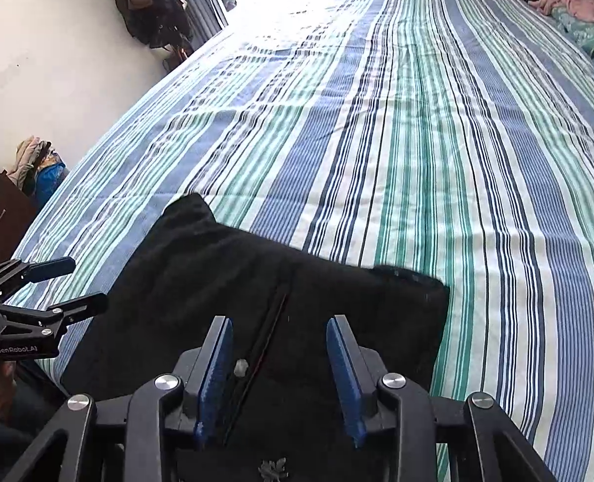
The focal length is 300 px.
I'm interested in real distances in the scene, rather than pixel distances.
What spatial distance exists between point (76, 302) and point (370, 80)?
1.913ft

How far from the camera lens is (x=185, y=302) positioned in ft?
0.925

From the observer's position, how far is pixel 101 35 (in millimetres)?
1527

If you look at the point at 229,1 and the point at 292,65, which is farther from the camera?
the point at 229,1

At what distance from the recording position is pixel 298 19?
3.258 ft

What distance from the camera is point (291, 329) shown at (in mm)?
241

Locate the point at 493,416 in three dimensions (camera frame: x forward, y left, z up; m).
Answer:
(0.059, -0.055, -0.047)

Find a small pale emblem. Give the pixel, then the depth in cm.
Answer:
[272, 473], 17.2 cm

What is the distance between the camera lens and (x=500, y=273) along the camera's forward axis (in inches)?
9.18

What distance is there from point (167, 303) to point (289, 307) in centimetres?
13.2

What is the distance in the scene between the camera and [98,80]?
164.7 centimetres

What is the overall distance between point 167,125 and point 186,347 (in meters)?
0.551

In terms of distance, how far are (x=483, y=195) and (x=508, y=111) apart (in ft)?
0.794

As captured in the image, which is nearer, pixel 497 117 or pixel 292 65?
pixel 497 117

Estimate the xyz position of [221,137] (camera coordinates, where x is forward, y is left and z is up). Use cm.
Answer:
(49.7, 13.1, 18.4)

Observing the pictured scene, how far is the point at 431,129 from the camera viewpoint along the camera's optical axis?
0.392 m

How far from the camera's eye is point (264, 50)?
0.782m

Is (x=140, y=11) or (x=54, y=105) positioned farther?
(x=140, y=11)
